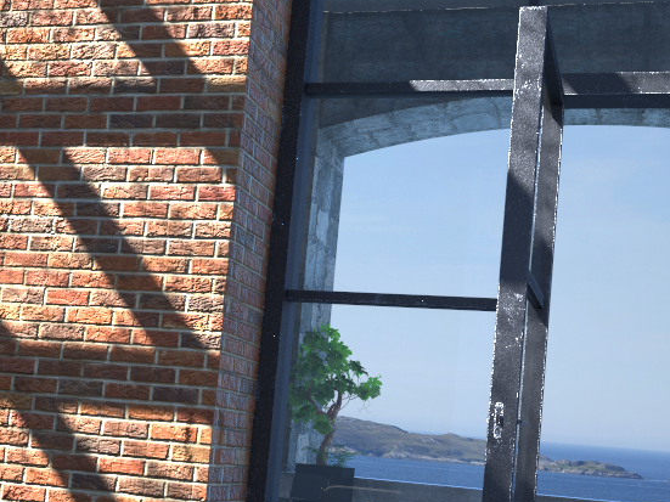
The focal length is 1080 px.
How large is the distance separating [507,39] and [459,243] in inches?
31.2

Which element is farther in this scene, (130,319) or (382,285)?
(382,285)

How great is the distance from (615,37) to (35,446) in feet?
8.51

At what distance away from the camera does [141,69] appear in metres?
4.03

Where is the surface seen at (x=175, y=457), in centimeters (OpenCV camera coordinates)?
(-56, 72, 369)

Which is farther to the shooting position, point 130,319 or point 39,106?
point 39,106

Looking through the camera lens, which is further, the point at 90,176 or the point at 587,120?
the point at 587,120

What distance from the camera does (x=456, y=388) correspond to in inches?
156

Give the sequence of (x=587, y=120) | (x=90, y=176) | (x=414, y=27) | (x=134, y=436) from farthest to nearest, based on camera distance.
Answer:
(x=587, y=120)
(x=414, y=27)
(x=90, y=176)
(x=134, y=436)

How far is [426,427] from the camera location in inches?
156

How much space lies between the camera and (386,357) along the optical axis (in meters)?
4.06

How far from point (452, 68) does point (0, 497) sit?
7.65ft

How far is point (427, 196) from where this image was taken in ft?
13.6

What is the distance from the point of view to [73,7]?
417cm

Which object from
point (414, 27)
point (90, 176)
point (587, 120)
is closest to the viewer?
point (90, 176)

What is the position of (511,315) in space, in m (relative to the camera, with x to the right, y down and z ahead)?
(0.51, 0.19, 3.12)

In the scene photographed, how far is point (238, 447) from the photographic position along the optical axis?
3.93 meters

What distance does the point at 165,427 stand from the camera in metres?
3.73

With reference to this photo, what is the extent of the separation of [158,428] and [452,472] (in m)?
1.08

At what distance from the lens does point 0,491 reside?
385cm

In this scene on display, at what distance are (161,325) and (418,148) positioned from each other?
1.20 metres

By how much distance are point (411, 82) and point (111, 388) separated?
1.62 metres

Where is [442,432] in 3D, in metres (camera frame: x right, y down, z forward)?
(0.40, 0.67, 3.94)
